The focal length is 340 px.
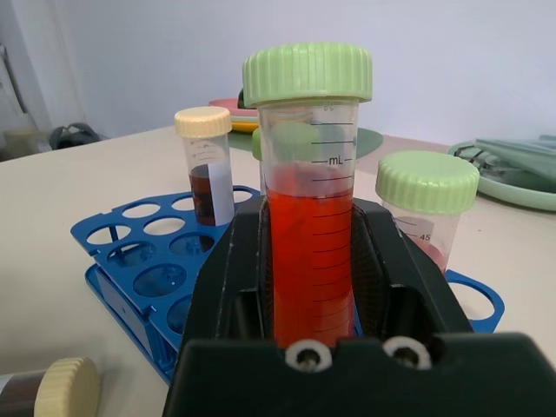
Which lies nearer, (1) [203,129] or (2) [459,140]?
(1) [203,129]

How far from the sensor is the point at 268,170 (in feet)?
0.307

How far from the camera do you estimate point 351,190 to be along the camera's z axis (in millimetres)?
98

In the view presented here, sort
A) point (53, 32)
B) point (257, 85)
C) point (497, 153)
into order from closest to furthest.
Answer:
point (257, 85) < point (497, 153) < point (53, 32)

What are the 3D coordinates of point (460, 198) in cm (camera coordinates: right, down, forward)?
(5.2, -0.3, 9.8)

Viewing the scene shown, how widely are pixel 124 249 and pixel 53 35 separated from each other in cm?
130.0

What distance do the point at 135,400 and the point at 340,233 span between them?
0.464 ft

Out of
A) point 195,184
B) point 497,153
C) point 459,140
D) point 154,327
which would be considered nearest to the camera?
point 154,327

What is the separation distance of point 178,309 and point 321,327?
0.082 metres

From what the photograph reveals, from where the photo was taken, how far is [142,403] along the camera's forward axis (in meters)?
0.165

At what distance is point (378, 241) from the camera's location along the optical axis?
80mm

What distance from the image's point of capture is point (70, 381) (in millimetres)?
145

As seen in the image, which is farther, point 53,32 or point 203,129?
point 53,32

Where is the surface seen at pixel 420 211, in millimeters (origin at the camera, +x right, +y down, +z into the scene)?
(40, 1, 95)

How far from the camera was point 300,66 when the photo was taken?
74mm

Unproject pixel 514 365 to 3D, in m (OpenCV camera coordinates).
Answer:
(0.037, 0.024, 0.054)

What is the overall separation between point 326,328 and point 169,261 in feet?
0.378

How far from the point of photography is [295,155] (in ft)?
0.284

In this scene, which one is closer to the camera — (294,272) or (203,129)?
(294,272)

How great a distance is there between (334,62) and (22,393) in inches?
6.73

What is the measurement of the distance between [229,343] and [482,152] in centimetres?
42.8

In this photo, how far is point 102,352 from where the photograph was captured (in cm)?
19.3

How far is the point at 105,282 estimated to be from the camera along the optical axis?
0.194 meters
